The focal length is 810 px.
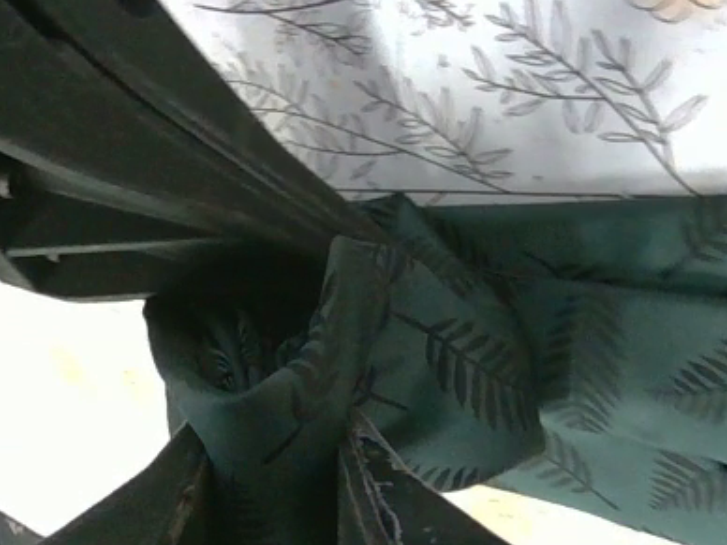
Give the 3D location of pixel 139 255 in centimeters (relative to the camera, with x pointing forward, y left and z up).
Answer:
(17.6, 5.0, 0.4)

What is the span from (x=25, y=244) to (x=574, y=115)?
0.112 m

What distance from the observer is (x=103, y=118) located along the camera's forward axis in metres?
0.130

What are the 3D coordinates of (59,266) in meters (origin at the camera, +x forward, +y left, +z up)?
(0.174, 0.068, 0.001)

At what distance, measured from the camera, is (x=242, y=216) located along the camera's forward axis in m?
0.148

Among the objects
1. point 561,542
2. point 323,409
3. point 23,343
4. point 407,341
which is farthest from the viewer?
point 23,343

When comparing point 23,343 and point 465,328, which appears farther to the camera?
point 23,343

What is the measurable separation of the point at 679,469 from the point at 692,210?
2.28 inches

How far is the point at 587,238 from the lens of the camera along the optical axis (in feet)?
0.556

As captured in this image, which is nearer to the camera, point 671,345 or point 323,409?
point 323,409

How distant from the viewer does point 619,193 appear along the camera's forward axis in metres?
0.166

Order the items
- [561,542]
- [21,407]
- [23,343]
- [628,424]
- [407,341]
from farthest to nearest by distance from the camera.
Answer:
[21,407] > [23,343] > [561,542] > [628,424] > [407,341]

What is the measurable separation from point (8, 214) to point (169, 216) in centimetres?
3.1

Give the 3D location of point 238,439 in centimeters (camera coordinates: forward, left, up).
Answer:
(11.4, 1.8, -2.4)

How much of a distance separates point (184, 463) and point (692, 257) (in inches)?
4.03

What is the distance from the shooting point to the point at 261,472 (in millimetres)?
115

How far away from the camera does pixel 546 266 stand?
0.178 m

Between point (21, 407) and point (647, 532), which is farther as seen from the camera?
point (21, 407)

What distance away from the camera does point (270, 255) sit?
0.527 ft

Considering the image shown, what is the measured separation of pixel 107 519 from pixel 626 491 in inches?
5.27

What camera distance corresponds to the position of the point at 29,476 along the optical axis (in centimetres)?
37.6

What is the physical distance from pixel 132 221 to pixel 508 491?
0.376ft

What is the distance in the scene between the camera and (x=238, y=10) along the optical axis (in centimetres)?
20.3
